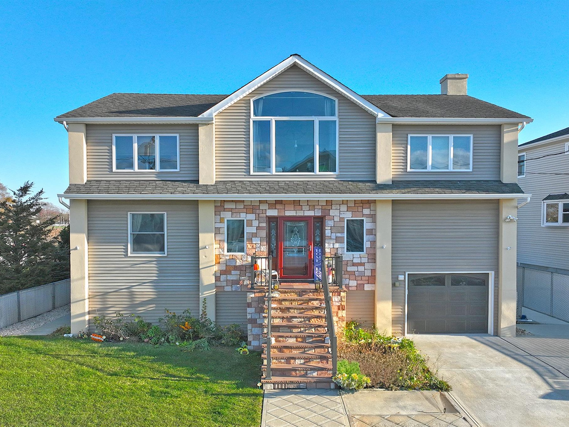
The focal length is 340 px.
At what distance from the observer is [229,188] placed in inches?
402

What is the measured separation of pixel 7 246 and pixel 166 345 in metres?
8.81

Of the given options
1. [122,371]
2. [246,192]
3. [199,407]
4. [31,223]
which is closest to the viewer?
[199,407]

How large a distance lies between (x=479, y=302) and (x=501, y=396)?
4368 millimetres

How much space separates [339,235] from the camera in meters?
10.4

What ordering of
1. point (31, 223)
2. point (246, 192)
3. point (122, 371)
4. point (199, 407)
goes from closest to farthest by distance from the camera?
1. point (199, 407)
2. point (122, 371)
3. point (246, 192)
4. point (31, 223)

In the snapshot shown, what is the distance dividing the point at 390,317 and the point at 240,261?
4.97 metres

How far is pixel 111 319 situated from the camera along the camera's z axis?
34.3 feet

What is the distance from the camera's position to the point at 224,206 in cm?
1042

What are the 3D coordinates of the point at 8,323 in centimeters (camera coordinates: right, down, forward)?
(-927, 369, 1147)

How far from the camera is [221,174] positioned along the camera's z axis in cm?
1057

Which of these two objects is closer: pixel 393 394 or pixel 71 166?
pixel 393 394

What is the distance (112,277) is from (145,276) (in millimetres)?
1007

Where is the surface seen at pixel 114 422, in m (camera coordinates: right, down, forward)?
(-2.86, 3.52, 5.72)

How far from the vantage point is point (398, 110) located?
11146 millimetres

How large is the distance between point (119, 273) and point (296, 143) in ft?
22.4

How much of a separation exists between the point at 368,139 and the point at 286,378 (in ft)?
23.7

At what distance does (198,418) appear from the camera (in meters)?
5.84

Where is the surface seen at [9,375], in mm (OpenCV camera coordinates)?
(-5931, 3490, 7355)

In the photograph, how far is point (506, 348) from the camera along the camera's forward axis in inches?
366

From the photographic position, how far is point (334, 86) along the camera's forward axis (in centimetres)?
1030

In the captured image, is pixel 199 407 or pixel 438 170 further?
pixel 438 170

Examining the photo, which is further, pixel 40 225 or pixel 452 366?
pixel 40 225
